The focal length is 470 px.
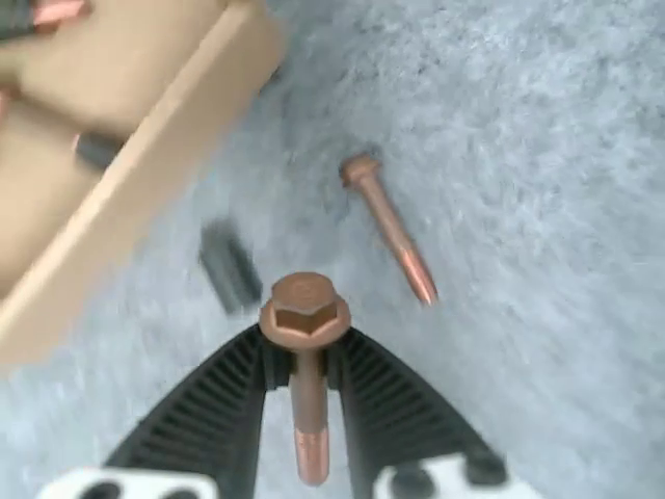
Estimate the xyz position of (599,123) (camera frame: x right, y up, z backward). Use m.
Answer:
(0.114, 0.054, -0.200)

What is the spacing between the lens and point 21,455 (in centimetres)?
24.5

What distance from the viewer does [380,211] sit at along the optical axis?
0.661 ft

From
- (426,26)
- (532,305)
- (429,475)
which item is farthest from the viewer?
(532,305)

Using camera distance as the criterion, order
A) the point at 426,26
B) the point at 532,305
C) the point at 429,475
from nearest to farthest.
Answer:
the point at 429,475, the point at 426,26, the point at 532,305

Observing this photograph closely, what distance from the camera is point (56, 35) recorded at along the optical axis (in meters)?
0.204

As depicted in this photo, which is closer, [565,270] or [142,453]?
[142,453]

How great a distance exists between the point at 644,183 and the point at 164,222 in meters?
0.214

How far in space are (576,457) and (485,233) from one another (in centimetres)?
12.1

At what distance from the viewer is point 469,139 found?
8.03 inches

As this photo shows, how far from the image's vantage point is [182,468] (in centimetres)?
8.1

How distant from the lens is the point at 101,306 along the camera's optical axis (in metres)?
0.228

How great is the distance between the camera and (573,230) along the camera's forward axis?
0.209m

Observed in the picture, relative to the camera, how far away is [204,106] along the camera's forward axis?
0.161 meters

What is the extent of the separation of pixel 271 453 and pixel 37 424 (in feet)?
0.398

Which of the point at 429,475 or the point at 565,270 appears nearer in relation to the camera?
the point at 429,475

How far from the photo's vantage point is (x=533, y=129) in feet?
0.662

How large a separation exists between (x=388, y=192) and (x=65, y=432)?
203 mm

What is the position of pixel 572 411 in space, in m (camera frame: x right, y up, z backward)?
(0.115, -0.077, -0.225)

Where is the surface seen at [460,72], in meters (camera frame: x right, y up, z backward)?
(0.055, 0.075, -0.199)

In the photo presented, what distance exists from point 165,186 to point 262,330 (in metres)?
0.099
